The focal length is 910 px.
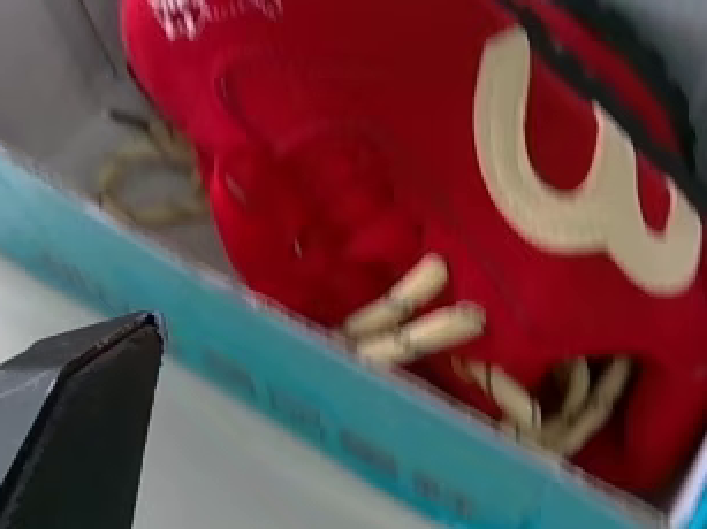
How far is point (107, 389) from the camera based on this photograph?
0.282 ft

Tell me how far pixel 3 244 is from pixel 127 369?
0.584 ft

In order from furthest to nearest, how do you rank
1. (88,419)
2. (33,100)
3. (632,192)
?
1. (33,100)
2. (632,192)
3. (88,419)

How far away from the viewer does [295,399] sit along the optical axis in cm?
21.2

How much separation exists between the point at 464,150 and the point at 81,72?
137 millimetres

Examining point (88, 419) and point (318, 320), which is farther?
point (318, 320)

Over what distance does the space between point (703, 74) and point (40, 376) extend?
18.9cm

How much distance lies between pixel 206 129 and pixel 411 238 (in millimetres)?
49

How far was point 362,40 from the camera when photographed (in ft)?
0.603

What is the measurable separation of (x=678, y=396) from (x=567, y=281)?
0.107ft

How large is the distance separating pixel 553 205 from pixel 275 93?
61 mm

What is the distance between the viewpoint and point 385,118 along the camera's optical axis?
0.608 ft

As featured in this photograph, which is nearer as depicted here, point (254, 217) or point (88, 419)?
point (88, 419)

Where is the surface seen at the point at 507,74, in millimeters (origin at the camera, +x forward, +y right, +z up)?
(177, 30, 37)

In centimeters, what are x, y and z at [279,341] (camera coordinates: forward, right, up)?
(18.5, -1.5, -1.6)

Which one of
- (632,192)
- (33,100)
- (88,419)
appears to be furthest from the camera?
(33,100)

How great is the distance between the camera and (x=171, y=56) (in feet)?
0.639

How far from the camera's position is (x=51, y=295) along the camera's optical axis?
266 mm

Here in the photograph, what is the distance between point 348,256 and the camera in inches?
7.63

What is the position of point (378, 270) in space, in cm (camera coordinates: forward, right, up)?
(19.3, 0.5, -0.1)

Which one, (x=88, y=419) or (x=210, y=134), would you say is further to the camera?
(x=210, y=134)

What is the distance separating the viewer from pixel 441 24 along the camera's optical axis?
179 millimetres

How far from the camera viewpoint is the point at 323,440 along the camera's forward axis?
0.224 m
